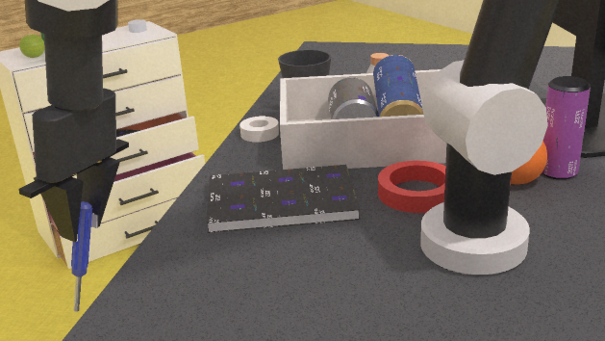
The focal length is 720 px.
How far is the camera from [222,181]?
1011 millimetres

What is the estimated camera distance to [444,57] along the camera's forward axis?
150.1 centimetres

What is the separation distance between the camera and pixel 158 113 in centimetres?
231.2

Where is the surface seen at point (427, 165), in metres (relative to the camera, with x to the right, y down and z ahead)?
(0.174, -0.007, 1.002)

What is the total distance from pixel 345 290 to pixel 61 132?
1.144 ft

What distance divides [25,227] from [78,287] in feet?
6.29

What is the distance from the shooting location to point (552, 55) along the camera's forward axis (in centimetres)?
147.5

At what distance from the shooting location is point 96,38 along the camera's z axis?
0.60m

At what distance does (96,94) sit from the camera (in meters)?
0.63

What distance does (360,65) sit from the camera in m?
1.48

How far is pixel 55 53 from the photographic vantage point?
0.60 m

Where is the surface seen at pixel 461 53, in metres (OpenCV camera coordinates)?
(0.333, -0.245, 1.518)

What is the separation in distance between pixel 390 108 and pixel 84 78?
0.55 metres

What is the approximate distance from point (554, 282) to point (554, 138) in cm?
25.8

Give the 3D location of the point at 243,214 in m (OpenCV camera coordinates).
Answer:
(-0.075, 0.056, 0.924)

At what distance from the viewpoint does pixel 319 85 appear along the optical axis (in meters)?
1.20

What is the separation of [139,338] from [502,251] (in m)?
0.40
